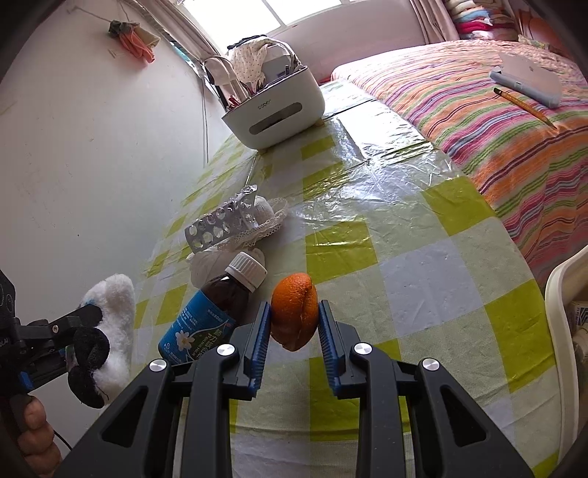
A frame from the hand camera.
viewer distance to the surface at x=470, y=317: 9.5 centimetres
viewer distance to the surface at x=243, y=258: 17.8 centimetres
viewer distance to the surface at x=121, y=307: 12.0 centimetres
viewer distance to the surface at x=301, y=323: 10.4 centimetres
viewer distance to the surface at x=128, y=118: 62.1 centimetres
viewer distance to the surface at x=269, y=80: 158.0 centimetres
